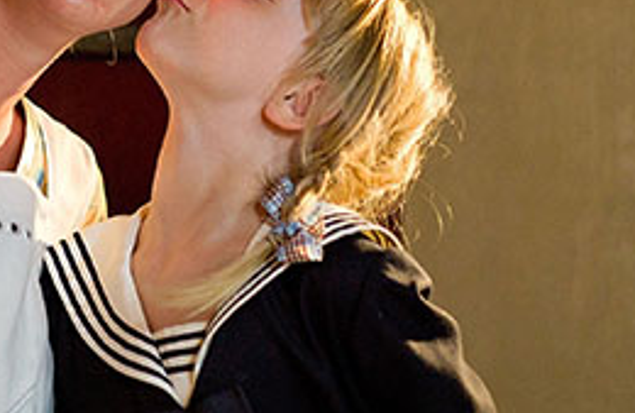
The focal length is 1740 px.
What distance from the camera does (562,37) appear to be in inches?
127

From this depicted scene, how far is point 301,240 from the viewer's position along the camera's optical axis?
1845mm

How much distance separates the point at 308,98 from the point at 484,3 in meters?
1.20

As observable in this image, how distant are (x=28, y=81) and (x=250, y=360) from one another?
1.61ft

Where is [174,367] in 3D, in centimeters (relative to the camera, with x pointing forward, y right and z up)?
(182, -15, -17)

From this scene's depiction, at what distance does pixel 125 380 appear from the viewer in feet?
5.90

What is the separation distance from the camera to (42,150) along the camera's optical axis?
2.17m

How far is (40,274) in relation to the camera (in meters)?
1.89

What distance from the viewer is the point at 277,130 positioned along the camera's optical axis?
204 centimetres

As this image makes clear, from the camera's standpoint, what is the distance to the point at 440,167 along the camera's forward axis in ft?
10.3

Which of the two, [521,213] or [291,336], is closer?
[291,336]

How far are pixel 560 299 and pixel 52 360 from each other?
5.10ft

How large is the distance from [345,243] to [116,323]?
0.26m

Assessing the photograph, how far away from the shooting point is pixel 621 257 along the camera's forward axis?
3.29 meters

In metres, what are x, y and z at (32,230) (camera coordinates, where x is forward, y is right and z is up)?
(1.91, -0.31, -0.03)

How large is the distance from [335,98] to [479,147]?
118 cm

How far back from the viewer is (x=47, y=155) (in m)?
2.17

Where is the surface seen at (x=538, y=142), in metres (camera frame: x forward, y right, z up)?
(3.22, 0.41, 0.12)

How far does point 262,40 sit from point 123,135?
39.1 inches
